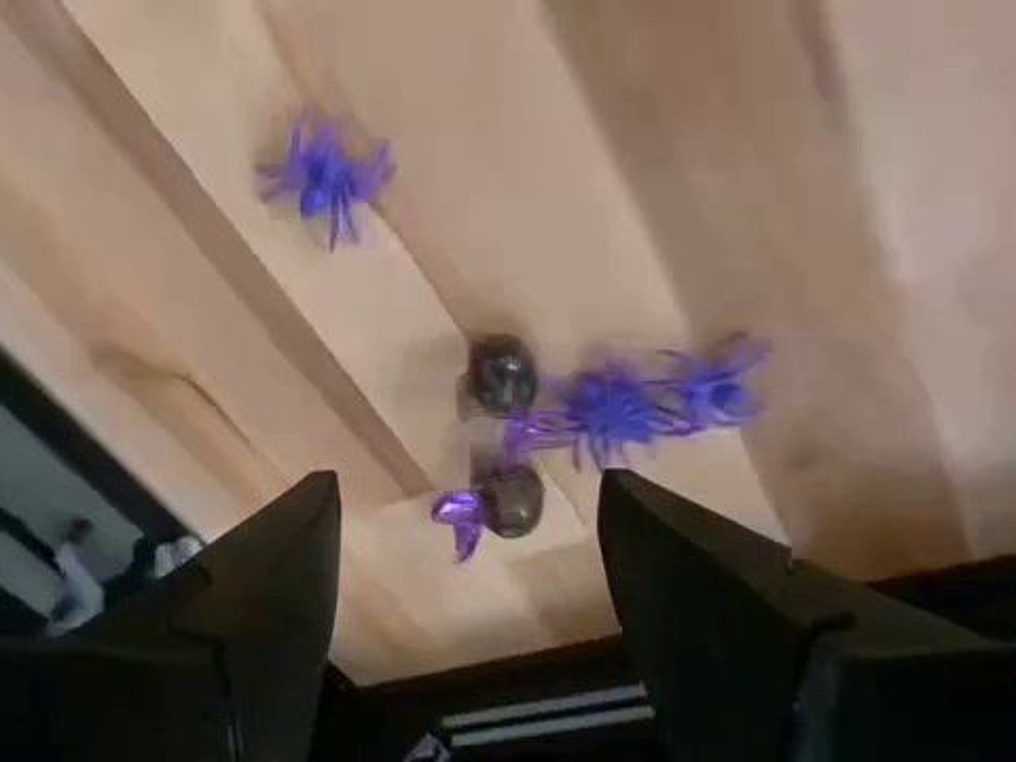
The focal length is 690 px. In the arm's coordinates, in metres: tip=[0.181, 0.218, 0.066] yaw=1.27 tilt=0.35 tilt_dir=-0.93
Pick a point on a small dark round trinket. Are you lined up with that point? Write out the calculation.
Small dark round trinket: at (502, 371)
Spot straight below the gripper: (524, 276)
Offset right in the image: about -0.002 m
Offset up in the image: about -0.027 m
Image right, in the arm's axes = (cos(yaw), sin(yaw)) = (cos(1.27), sin(1.27)) = (0.296, 0.955)
Image up, in the arm's axes = (-sin(yaw), cos(yaw)) = (-0.955, 0.296)
Move = offset right * image right + offset up * image up = -0.002 * (0.296, 0.955) + (-0.027) * (-0.955, 0.296) = (0.025, -0.010) m
Goal = tip + move = (0.181, 0.218) + (0.025, -0.010) = (0.206, 0.208) m
Length of the move = sqrt(0.025^2 + (-0.010)^2) = 0.027 m
Lined up (within 0.02 m)? 0.027 >= 0.02, so no
